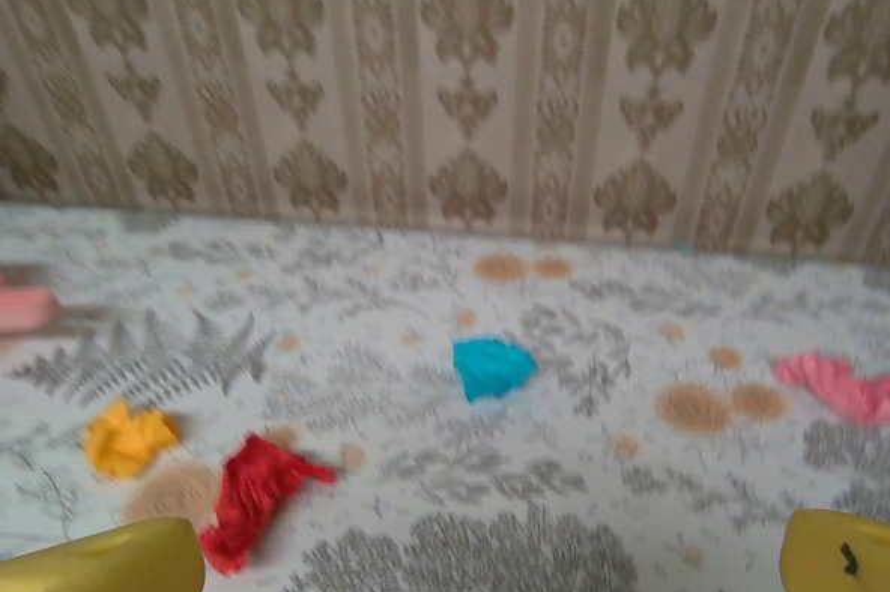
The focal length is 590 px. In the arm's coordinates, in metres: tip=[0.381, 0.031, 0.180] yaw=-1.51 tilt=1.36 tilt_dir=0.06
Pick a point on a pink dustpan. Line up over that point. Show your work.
Pink dustpan: pixel (27, 308)
Where the gripper would land: below the picture
Error right in the picture ≈ -0.266 m
Error up in the picture ≈ 0.225 m
Picture right, in the arm's axes = (cos(yaw), sin(yaw)) = (cos(-1.51), sin(-1.51)) = (0.061, -0.998)
Picture up, in the arm's axes = (-sin(yaw), cos(yaw)) = (0.998, 0.061)
Move = error right · picture right + error up · picture up = -0.266 · (0.061, -0.998) + 0.225 · (0.998, 0.061) = (0.208, 0.279) m
Goal = tip + move = (0.381, 0.031) + (0.208, 0.279) = (0.589, 0.310) m
Distance to move = √(0.208² + 0.279²) = 0.348 m
Lined up before moving (within 0.02 m)? 0.348 ≥ 0.02, so no
